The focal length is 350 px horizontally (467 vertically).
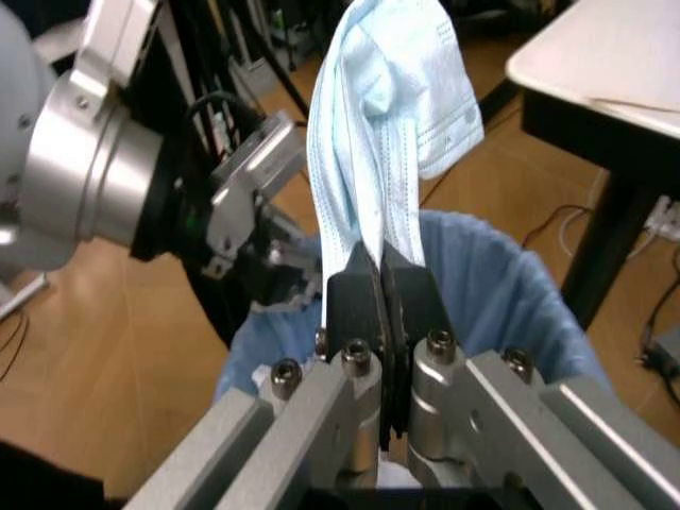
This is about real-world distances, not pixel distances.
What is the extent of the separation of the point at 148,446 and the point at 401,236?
1244mm

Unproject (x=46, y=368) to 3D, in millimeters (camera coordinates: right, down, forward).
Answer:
(-1236, 363, 1442)

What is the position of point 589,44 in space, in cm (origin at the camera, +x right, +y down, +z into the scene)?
(21.2, -13.3, 28.7)

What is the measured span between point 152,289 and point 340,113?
1639mm

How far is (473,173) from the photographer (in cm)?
136.2

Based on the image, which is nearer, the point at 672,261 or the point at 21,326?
the point at 672,261

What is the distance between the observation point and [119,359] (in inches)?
53.30

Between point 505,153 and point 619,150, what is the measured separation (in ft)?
4.04

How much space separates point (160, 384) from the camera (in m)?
1.23

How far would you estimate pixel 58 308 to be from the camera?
1650 mm

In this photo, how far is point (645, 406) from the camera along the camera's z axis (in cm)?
78.3

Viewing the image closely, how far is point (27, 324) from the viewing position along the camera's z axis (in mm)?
1649

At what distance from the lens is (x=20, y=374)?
1.46 metres

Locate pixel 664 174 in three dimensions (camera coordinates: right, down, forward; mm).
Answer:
(228, -41, 238)

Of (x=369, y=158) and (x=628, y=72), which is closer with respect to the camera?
(x=369, y=158)

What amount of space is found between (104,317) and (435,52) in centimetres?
177.5

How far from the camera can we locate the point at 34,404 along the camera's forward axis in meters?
1.35

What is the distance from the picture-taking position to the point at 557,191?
3.910ft

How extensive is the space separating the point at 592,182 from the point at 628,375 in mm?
558

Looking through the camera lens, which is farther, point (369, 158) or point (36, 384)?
point (36, 384)

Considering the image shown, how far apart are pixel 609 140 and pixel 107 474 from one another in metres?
1.39

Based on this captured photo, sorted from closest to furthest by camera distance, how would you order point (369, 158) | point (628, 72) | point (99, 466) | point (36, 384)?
point (369, 158) → point (628, 72) → point (99, 466) → point (36, 384)

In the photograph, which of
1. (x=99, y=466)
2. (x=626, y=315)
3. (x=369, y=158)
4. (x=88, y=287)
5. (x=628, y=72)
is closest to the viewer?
(x=369, y=158)
